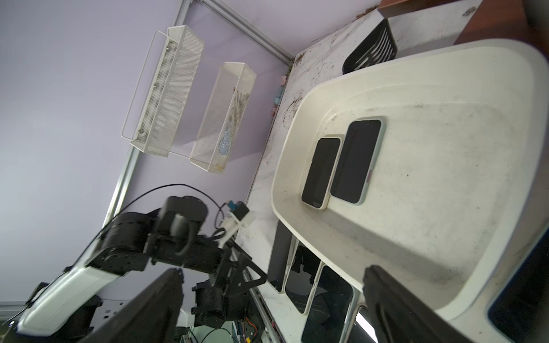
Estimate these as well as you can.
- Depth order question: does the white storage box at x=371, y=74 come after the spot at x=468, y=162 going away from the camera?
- Yes
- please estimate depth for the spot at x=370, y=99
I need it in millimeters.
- Its depth is about 365 mm.
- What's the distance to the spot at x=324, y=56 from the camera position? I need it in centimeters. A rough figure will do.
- Estimated at 57 cm.
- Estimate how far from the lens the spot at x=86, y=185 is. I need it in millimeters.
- 575 mm or so.
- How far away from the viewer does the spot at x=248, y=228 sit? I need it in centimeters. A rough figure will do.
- Maybe 66 cm.
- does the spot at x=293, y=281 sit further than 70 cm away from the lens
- No
